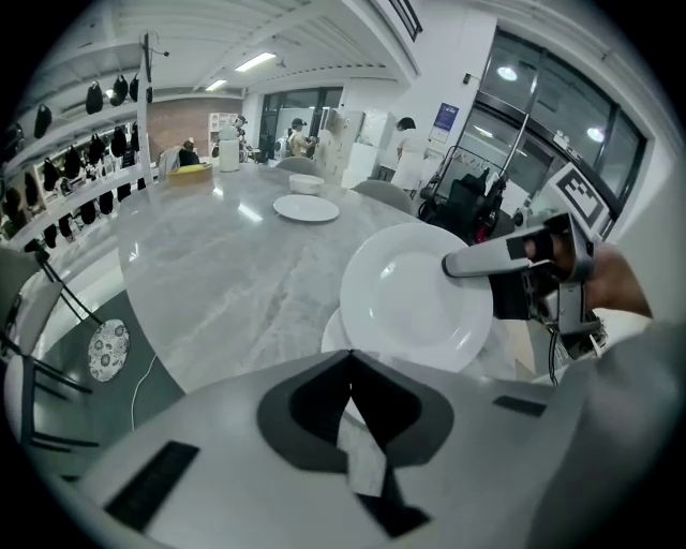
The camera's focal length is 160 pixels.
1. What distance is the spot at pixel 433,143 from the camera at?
~211.4 cm
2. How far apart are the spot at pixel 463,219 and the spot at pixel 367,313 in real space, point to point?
~238.3 cm
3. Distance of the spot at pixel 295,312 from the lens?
~17.4 cm
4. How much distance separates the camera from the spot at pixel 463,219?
~182.3 cm
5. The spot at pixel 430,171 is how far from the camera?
~237.8 cm
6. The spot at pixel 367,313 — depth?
~14.6 cm
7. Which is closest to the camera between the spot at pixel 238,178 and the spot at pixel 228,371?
the spot at pixel 228,371
